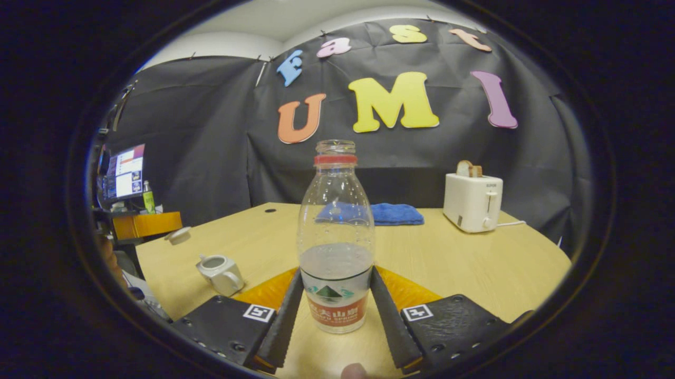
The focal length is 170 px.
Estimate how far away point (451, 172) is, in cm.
54.1
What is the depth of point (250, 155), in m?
1.049
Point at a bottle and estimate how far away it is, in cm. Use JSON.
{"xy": [336, 225], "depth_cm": 10.5}
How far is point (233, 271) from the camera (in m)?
0.195
